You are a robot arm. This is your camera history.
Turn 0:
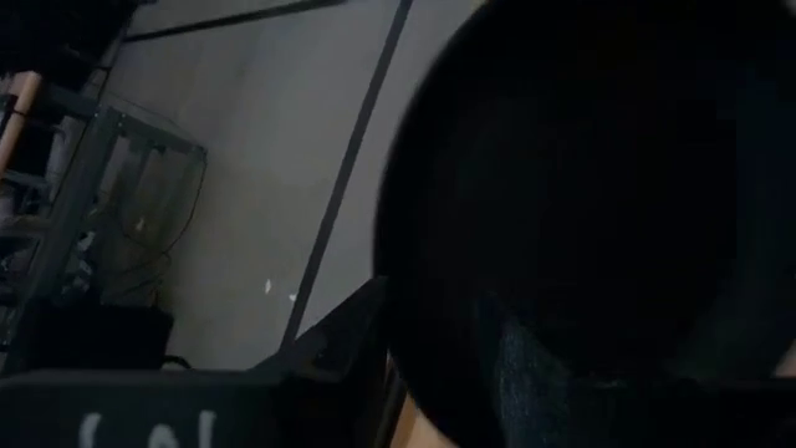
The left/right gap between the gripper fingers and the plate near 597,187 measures 66 mm to the right.
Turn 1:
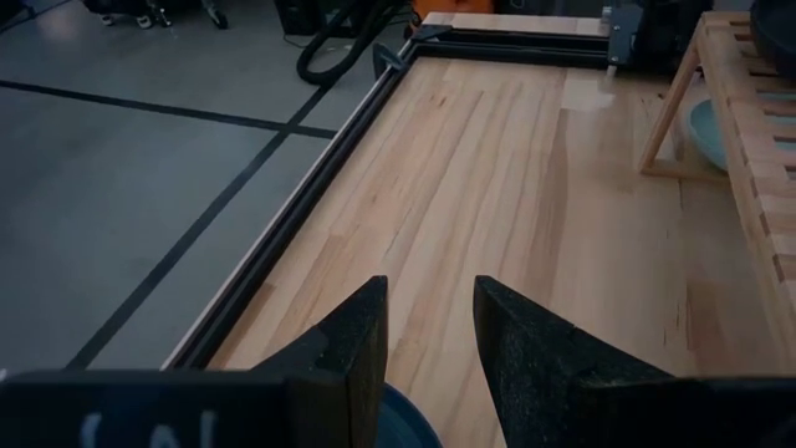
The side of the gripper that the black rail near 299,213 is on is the left.
